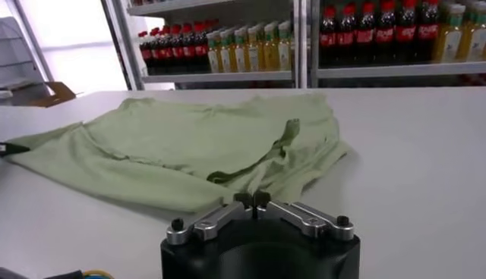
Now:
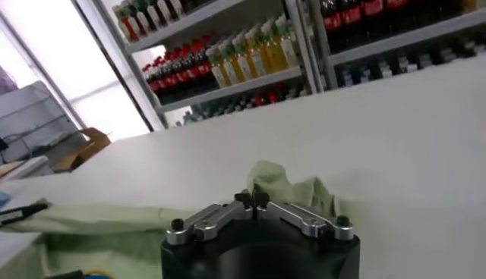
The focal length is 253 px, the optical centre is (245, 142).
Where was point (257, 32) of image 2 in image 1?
[260, 30]
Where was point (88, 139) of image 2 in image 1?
[52, 94]
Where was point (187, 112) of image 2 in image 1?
[170, 89]
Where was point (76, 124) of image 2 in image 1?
[42, 75]
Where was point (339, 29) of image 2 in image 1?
[332, 47]
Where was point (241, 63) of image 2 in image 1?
[237, 54]
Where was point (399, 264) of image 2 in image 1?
[355, 196]
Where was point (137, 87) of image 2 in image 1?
[125, 52]
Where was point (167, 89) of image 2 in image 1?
[158, 61]
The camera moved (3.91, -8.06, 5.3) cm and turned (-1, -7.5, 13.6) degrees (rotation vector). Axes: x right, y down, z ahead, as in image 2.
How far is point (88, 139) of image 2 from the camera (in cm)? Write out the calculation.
Same point in image 1: (52, 94)
Lens distortion: small
With the camera's turn undone = (52, 94) rotated by (1, 7.5, -13.6) degrees = (94, 133)
Shift in x = 94 - 88 = 6 px, too small to triangulate
Depth by eye ~ 291.2 cm
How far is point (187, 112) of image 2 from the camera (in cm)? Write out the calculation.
Same point in image 1: (170, 89)
Lens distortion: small
With the camera's turn undone = (170, 89) rotated by (1, 7.5, -13.6) degrees = (194, 101)
Shift in y = 101 - 112 = -11 px
Pixels from centre = 101 - 142 = -41 px
Depth = (focal length * move down - pixels from centre * move ahead) / shift = (253 * (-8.06) - (-41) * 5.3) / (-11) = (-2039.18 - (-217.3)) / (-11) = -1821.88 / (-11) = 165.6 cm
